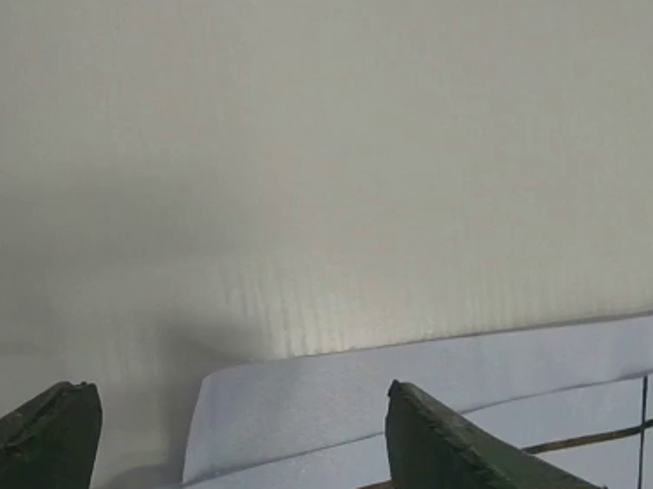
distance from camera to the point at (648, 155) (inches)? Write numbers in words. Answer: nine inches
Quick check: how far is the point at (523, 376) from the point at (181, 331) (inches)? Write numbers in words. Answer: four inches
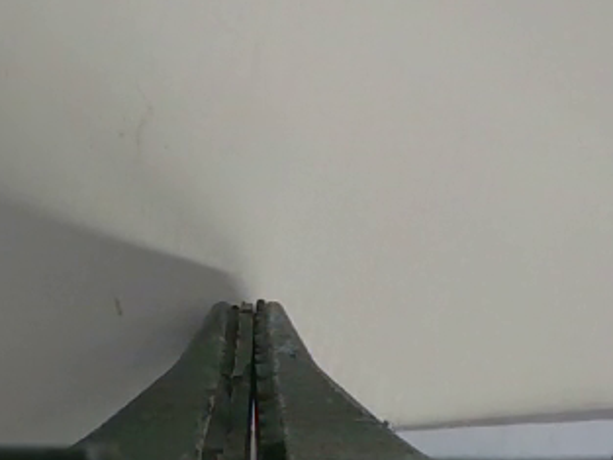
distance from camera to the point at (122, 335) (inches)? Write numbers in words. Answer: six inches
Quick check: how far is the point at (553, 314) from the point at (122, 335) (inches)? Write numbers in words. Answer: five inches
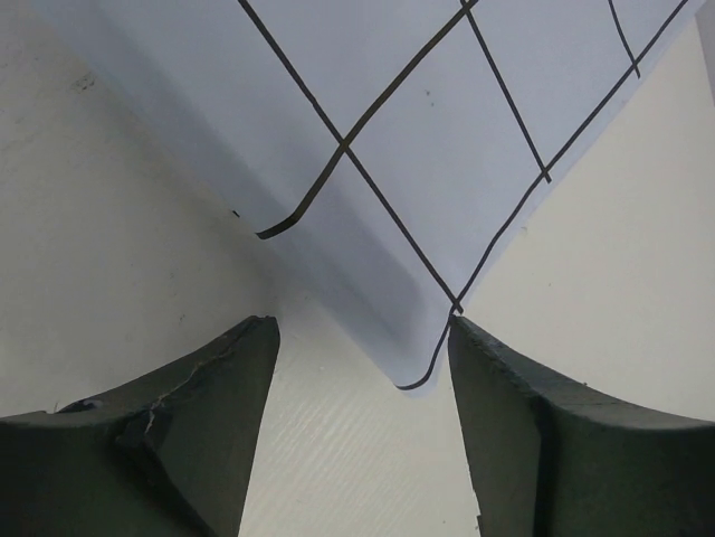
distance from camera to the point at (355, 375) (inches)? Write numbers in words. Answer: seven inches
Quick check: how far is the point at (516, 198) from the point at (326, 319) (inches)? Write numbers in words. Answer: four inches
